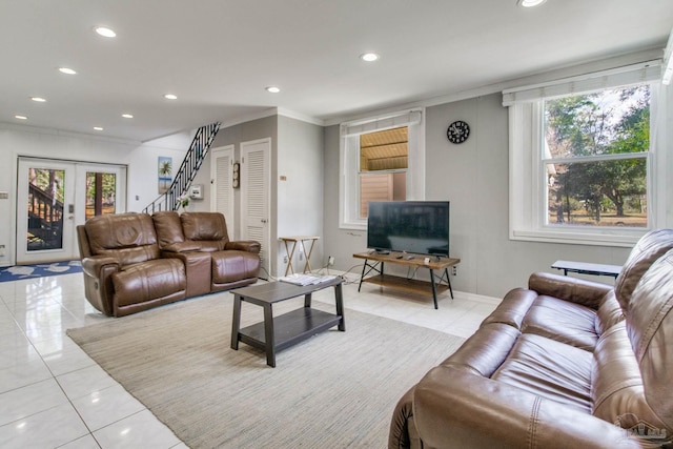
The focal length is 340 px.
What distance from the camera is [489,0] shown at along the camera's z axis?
2320 mm

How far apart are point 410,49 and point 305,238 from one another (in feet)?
9.24

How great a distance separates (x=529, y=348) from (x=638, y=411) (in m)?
0.77

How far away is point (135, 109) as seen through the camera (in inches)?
197

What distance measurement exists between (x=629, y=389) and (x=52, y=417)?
8.33 ft

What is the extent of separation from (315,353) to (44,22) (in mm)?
3261

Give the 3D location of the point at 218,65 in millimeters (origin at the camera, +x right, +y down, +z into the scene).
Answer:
(-1176, -1578, 3424)

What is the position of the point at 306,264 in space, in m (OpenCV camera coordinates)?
(-0.46, 0.62, 5.34)

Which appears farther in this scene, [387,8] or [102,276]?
[102,276]

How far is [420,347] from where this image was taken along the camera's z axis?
2.74 metres

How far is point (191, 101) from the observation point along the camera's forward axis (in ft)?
15.1

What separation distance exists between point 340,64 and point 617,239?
3114 mm

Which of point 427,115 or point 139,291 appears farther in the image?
point 427,115

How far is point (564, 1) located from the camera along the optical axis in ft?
7.64

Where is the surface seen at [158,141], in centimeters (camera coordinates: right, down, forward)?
(-403, -188, 779)

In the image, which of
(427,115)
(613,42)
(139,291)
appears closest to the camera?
(613,42)

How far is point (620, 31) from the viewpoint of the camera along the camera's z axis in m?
2.73

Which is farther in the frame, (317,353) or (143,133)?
(143,133)

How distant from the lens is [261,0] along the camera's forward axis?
2.34 metres

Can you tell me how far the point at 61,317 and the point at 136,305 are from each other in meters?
0.72

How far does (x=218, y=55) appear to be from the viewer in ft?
10.5

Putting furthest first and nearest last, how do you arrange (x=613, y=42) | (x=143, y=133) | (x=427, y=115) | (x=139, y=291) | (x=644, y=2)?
1. (x=143, y=133)
2. (x=427, y=115)
3. (x=139, y=291)
4. (x=613, y=42)
5. (x=644, y=2)

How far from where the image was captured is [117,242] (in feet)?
13.1
